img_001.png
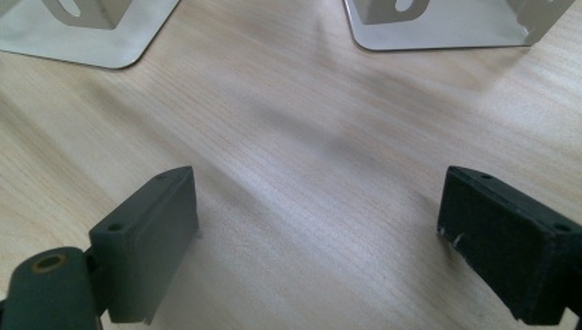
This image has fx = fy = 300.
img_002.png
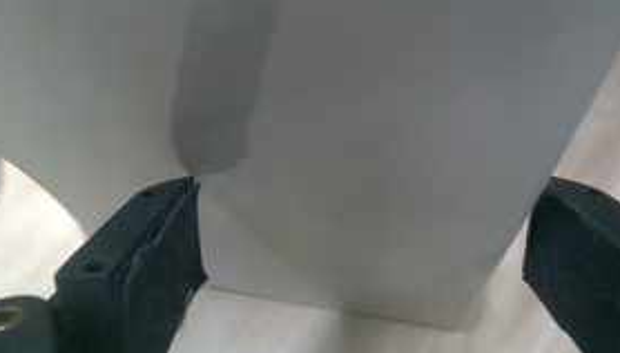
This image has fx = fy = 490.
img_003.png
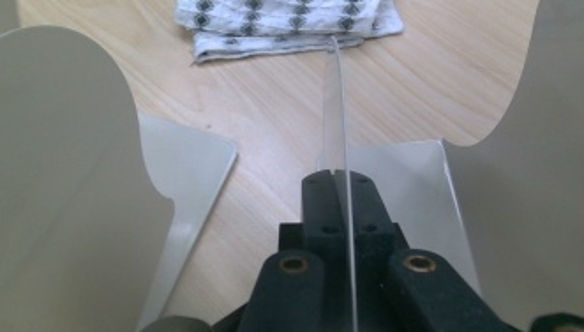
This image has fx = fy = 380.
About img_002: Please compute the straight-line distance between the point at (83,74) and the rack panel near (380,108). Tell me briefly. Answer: 2.1 inches
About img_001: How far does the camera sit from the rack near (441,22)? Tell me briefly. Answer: Somewhere near 5.9 inches.
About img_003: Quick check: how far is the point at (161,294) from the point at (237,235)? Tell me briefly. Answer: I get 2.1 inches.
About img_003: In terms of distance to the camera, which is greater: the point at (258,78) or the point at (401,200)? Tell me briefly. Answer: Probably the point at (258,78).
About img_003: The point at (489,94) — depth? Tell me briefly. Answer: 10.6 inches, roughly.
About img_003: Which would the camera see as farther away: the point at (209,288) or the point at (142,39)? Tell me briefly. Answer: The point at (142,39).
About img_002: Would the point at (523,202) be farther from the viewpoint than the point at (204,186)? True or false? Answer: False
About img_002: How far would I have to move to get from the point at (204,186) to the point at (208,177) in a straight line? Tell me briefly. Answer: roughly 0.2 inches
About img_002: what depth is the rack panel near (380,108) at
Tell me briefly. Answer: 3.0 inches or so.
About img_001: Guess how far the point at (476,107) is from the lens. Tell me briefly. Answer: I'd say 4.9 inches.
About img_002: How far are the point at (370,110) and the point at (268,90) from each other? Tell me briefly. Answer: Roughly 0.7 inches in a straight line.
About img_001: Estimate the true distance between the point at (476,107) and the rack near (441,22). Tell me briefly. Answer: Close to 2.1 inches.
